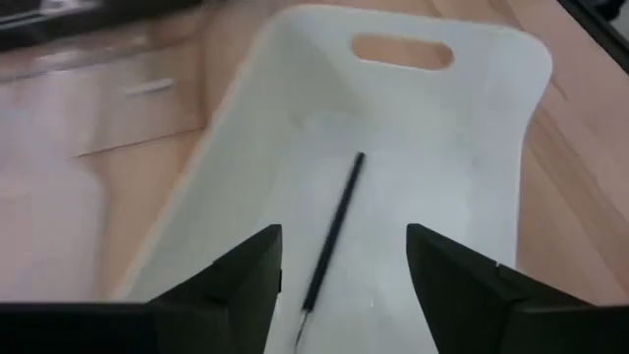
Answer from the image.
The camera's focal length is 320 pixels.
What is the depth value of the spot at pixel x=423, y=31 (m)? The distance from the camera to the spot at pixel x=423, y=31 is 0.166 m.
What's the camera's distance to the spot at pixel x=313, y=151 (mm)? Looking through the camera, the spot at pixel x=313, y=151 is about 227 mm away.
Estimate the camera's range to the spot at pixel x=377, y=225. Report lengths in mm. The distance between the lens and the spot at pixel x=377, y=225 is 199 mm.
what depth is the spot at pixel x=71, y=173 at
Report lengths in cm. The spot at pixel x=71, y=173 lies at roughly 24.1 cm from the camera.
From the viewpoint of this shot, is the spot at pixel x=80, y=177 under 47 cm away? Yes
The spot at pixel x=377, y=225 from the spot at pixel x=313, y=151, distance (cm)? Measured in 3D, the distance from the spot at pixel x=377, y=225 to the spot at pixel x=313, y=151 is 6.9 cm.
